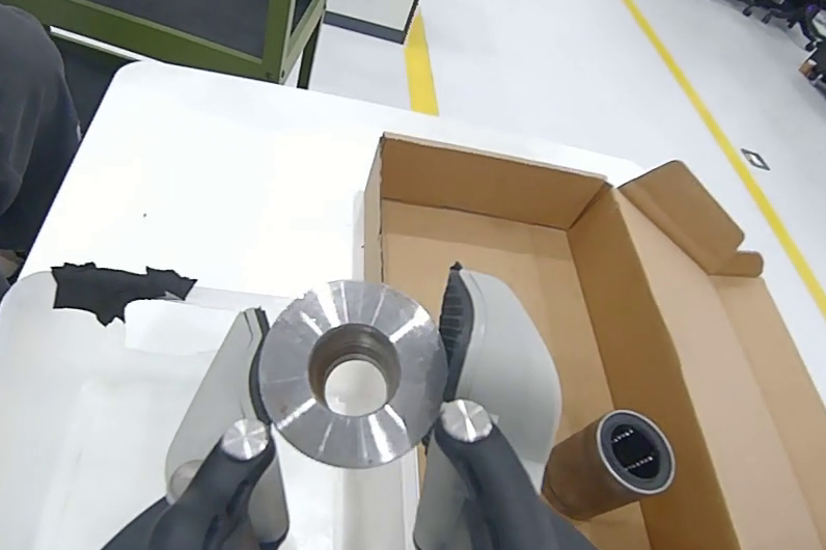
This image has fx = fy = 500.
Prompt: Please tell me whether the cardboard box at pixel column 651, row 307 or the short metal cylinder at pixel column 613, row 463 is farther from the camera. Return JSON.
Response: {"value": "cardboard box"}

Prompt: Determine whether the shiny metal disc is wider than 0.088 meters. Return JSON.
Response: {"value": false}

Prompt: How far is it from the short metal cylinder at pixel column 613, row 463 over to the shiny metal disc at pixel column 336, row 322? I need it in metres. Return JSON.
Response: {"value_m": 0.238}

